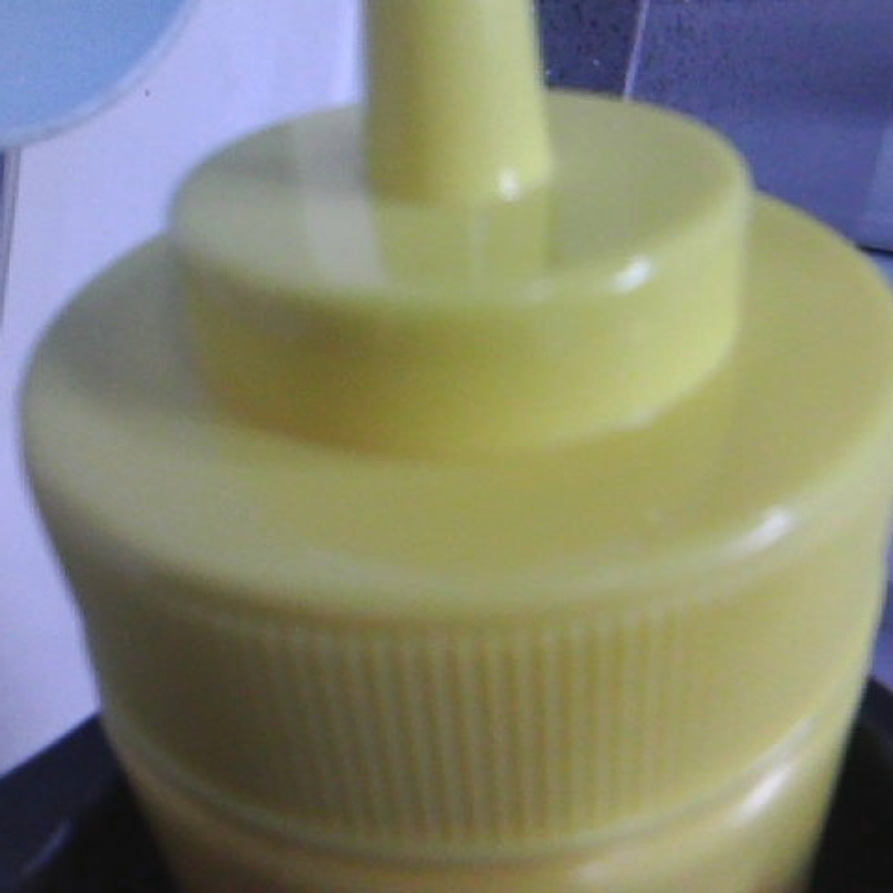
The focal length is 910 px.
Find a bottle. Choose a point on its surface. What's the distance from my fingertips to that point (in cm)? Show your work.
Where the fingertips would meet: at (521, 676), depth: about 11.7 cm
Bottle: at (469, 466), depth: about 5.9 cm
Ahead = object depth - fingertip depth = 5.9 - 11.7 = -5.8 cm
Right of the fingertips: about -0.5 cm
Down from the fingertips: about -2.9 cm
Straight-line distance = sqrt(ahead^2 + right^2 + down^2) = sqrt((-5.8)^2 + (-0.5)^2 + (-2.9)^2) = 6.5 cm
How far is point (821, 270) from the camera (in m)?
0.070
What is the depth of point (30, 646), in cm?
25.7
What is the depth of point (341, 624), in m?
0.052
